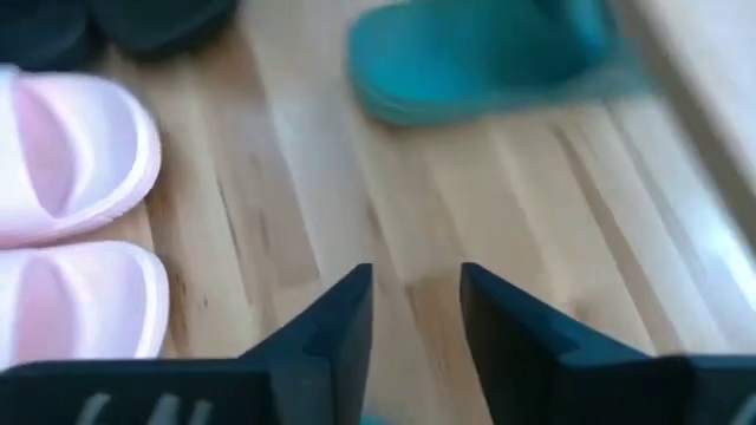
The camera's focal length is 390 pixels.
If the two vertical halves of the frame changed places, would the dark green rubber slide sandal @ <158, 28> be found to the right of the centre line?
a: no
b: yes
b

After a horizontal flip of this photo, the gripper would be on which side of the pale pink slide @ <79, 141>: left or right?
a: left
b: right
a

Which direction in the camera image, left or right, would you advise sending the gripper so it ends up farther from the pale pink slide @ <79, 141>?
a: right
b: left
a

